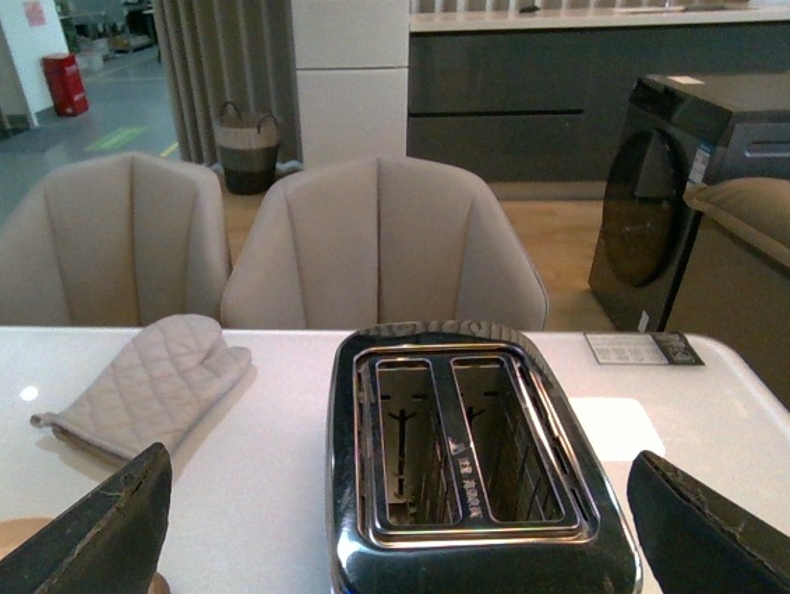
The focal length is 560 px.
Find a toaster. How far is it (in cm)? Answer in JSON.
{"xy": [479, 561], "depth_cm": 25.8}
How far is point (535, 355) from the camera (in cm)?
39.3
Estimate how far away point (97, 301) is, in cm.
101.3
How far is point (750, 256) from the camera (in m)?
1.360
